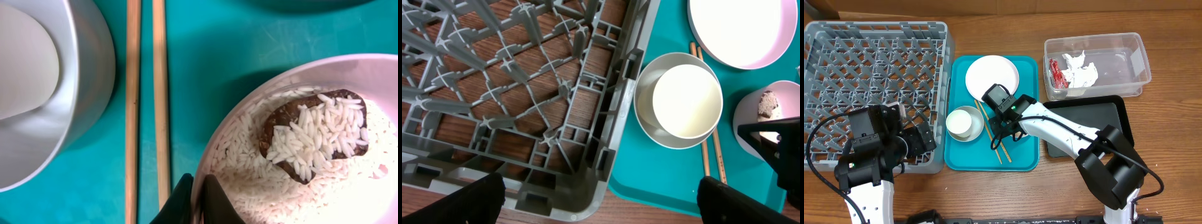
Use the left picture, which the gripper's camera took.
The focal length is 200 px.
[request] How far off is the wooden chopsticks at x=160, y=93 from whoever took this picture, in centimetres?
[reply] 11.3 centimetres.
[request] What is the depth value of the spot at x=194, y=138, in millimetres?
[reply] 118 millimetres.
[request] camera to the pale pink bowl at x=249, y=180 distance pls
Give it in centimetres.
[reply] 10.0 centimetres.
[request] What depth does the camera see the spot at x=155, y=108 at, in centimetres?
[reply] 11.5 centimetres.
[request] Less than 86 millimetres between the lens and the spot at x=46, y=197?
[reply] No.
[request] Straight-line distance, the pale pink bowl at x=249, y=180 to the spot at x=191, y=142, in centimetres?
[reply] 3.8 centimetres.
